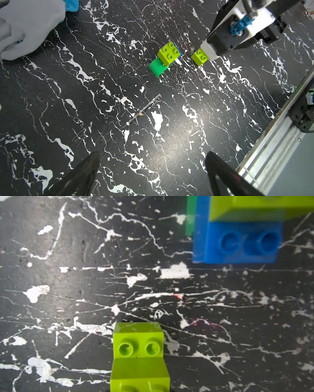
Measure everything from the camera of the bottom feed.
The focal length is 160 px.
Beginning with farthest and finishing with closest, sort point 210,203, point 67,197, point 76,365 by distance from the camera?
point 76,365 > point 67,197 > point 210,203

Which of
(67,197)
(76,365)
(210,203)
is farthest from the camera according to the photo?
(76,365)

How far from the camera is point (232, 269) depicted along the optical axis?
0.386 ft

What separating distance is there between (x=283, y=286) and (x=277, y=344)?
0.139 feet

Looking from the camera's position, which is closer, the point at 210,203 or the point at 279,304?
the point at 210,203

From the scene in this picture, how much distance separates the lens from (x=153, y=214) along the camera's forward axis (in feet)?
0.350

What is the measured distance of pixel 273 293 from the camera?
0.405 ft

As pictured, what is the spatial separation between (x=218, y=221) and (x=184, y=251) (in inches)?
1.57

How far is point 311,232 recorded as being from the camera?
0.388 feet

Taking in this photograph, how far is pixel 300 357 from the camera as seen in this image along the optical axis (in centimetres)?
13.5

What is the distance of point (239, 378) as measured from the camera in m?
0.135

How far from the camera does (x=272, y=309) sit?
126mm

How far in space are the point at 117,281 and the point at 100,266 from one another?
1.5cm

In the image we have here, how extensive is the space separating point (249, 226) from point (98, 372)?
0.132 m

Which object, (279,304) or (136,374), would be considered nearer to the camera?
(136,374)

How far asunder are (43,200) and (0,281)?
6.2cm

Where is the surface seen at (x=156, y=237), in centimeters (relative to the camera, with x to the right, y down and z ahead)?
(-0.1, -3.4, 10.9)

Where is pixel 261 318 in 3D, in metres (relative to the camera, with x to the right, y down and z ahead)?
(0.076, 0.018, 0.126)

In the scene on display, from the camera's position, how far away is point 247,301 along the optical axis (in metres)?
0.123

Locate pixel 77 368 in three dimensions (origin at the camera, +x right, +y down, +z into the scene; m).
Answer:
(-0.065, 0.057, 0.121)

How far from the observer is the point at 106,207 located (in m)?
0.103

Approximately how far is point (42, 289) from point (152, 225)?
0.088 meters

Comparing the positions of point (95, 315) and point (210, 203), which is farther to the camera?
point (95, 315)
